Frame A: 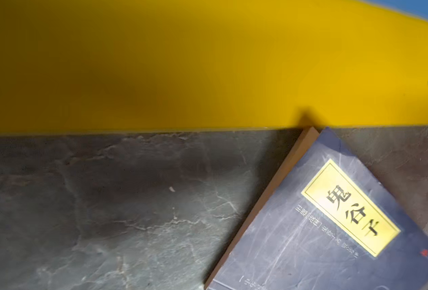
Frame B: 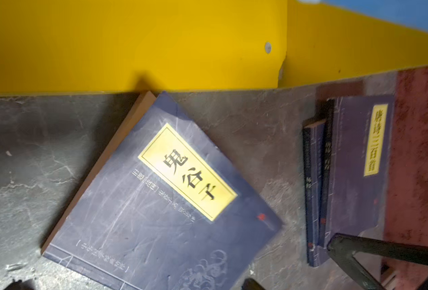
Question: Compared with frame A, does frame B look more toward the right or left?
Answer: Right.

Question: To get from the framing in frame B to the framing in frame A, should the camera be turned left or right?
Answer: Left.

